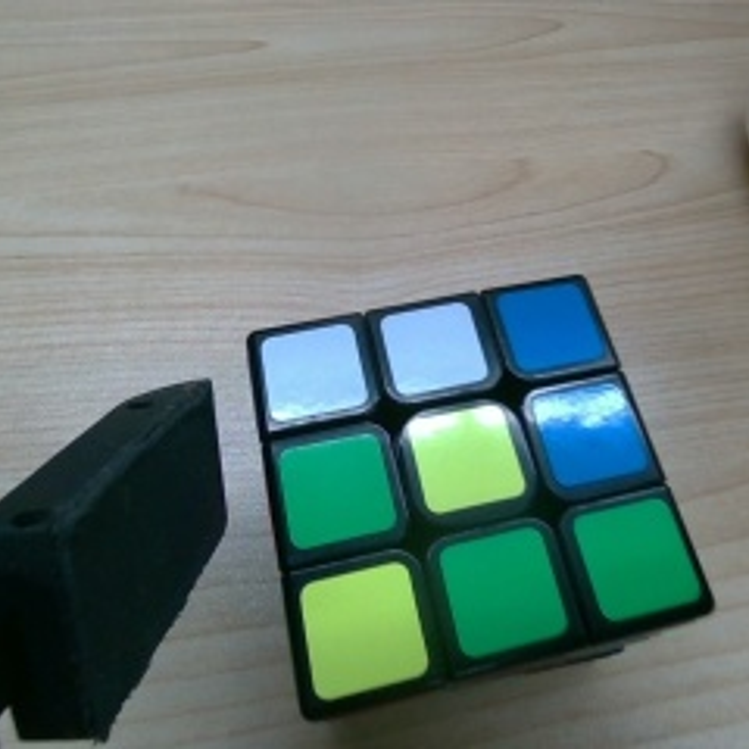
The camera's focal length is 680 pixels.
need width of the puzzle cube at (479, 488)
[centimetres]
Around 5.4 centimetres across.

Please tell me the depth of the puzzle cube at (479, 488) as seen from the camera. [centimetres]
Looks like 9.5 centimetres.

